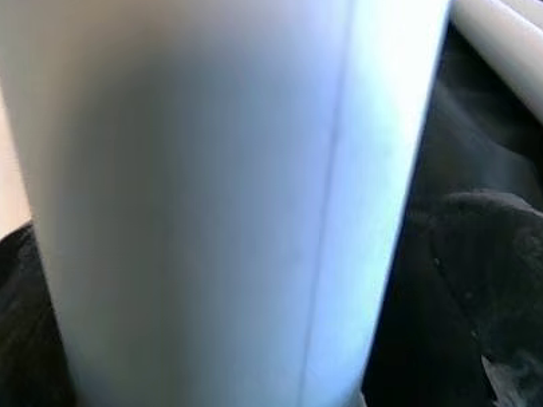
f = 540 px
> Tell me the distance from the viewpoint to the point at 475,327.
8.1 centimetres
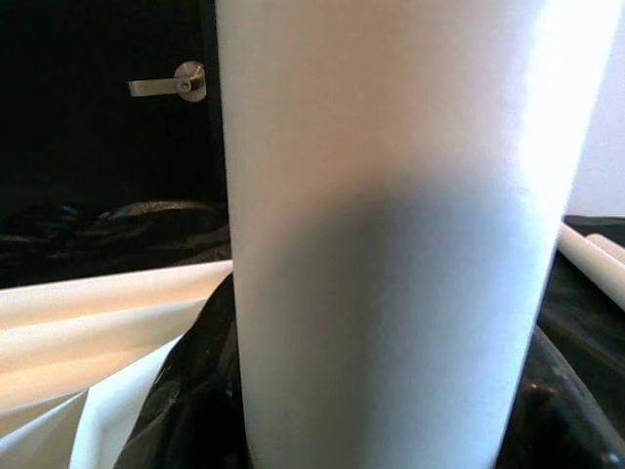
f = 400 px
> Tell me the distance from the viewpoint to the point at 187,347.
6.3 centimetres
